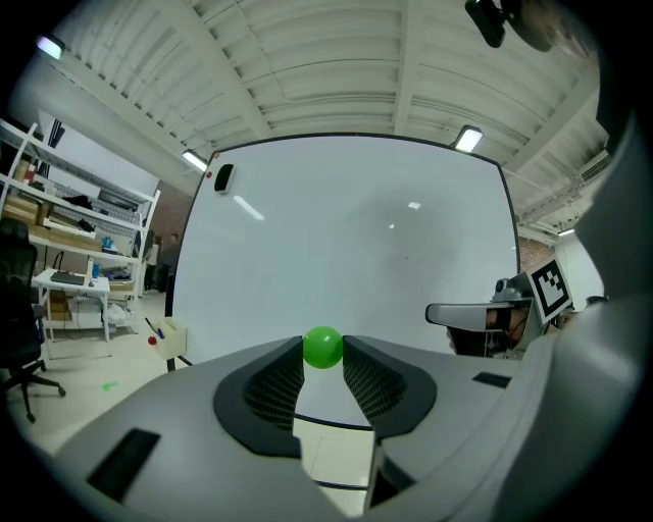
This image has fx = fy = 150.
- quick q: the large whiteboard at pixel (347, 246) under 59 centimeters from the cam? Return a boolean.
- true
